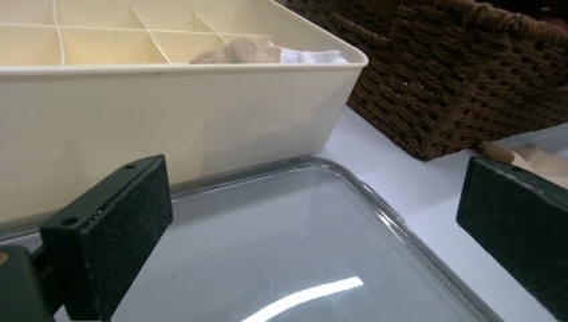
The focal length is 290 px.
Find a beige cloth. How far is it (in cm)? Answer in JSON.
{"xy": [241, 51], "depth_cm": 16.6}
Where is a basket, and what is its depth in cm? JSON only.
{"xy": [462, 83], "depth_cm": 21.2}
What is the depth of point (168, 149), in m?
0.15
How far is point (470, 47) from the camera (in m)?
0.20
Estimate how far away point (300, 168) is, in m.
0.21
